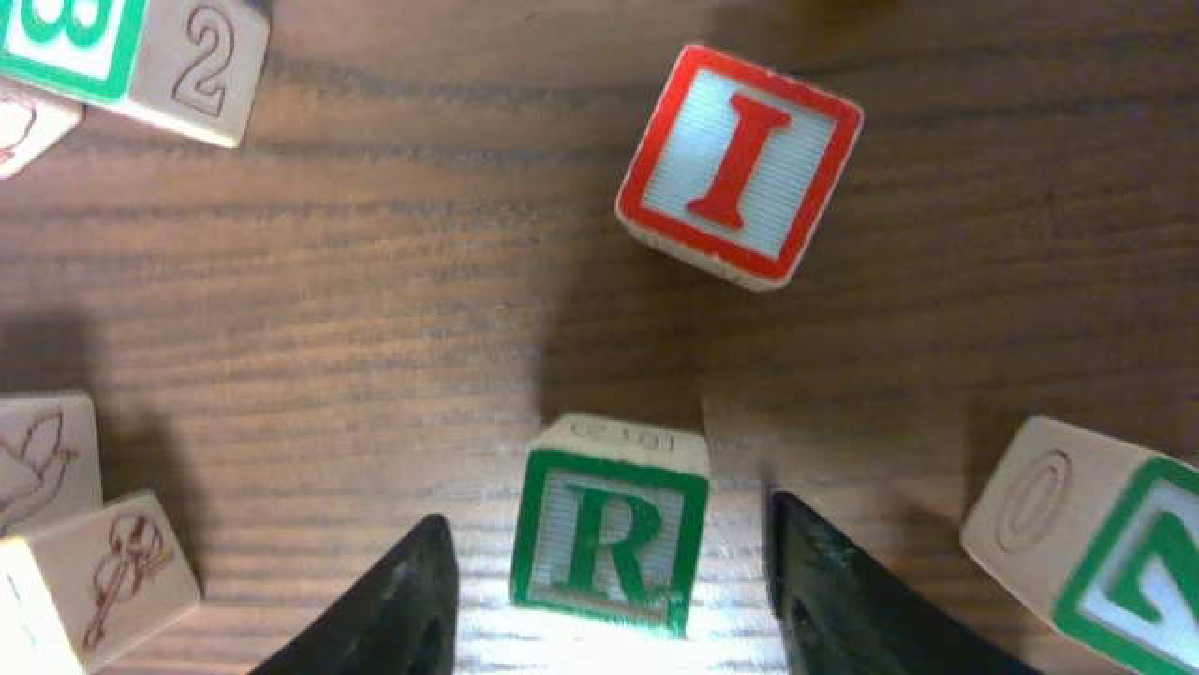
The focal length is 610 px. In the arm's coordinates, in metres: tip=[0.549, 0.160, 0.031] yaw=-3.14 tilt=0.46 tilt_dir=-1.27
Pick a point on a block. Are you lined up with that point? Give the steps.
Block: pixel (1080, 531)
Spot straight below the gripper: (595, 550)
Gap right in the picture: about 0.073 m
Gap up in the picture: about 0.006 m
Picture right, in the arm's axes = (cos(yaw), sin(yaw)) = (cos(-3.14), sin(-3.14)) = (-1.000, -0.002)
Picture up, in the arm's axes = (-sin(yaw), cos(yaw)) = (0.002, -1.000)
Move = gap right * picture right + gap up * picture up = 0.073 * (-1.000, -0.002) + 0.006 * (0.002, -1.000) = (-0.073, -0.006) m
Goal = tip + move = (0.549, 0.160) + (-0.073, -0.006) = (0.476, 0.154) m
Length of the move = sqrt((-0.073)^2 + (-0.006)^2) = 0.073 m
Lined up (within 0.02 m)? 0.073 >= 0.02, so no
